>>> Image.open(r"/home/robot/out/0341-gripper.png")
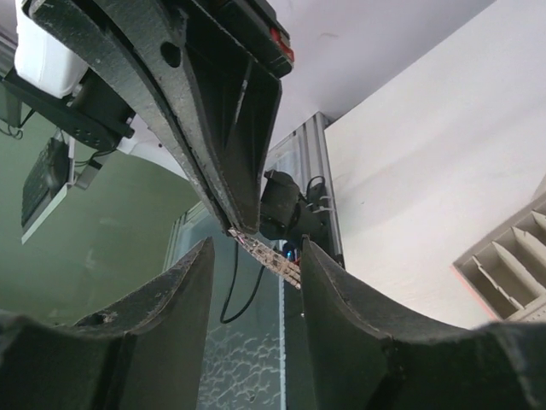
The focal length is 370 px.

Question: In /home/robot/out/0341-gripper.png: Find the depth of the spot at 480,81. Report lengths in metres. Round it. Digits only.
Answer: 0.53

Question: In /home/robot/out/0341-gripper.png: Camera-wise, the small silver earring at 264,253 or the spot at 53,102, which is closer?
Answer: small silver earring at 264,253

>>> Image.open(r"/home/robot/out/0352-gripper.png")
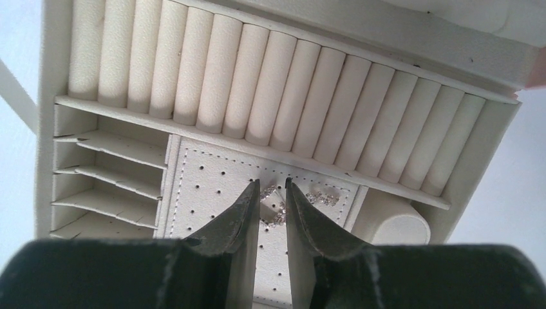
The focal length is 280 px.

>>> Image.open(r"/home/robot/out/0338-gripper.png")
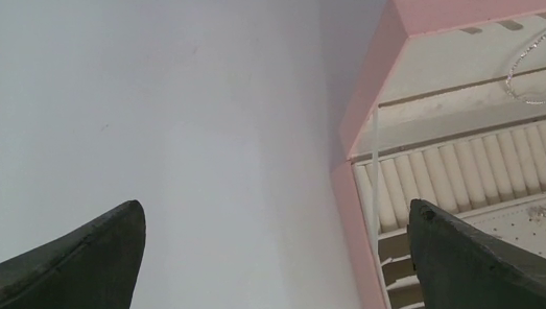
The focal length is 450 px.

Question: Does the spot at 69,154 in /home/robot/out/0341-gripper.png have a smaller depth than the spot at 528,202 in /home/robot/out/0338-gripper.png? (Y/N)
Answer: N

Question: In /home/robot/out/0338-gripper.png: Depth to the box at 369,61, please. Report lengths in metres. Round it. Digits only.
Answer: 0.27

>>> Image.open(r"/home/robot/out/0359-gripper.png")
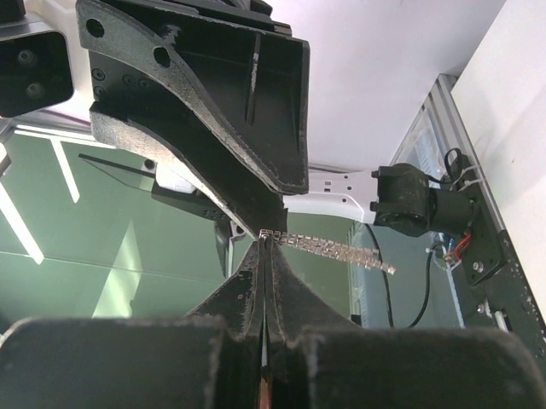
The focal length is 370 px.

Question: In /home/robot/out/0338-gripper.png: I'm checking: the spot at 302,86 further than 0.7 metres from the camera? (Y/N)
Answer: N

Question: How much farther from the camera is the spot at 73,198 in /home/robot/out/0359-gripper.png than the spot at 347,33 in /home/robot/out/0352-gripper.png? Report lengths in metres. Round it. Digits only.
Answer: 1.23

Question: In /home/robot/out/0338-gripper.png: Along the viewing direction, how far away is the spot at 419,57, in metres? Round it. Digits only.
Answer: 0.26

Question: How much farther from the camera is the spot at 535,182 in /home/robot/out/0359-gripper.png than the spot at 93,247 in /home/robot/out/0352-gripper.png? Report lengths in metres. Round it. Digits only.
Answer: 0.39

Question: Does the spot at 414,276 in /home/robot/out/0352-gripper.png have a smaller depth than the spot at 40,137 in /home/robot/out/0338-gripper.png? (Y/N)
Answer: Y

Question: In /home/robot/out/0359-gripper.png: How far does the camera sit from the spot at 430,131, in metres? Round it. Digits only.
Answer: 0.69

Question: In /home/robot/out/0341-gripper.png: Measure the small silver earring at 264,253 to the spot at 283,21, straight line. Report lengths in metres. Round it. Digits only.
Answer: 0.60

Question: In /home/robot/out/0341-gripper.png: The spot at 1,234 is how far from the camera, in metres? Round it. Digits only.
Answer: 1.34

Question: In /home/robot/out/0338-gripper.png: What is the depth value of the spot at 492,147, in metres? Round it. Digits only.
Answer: 0.39

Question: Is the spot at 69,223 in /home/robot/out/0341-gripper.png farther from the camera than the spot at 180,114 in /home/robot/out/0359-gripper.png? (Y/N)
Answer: Y

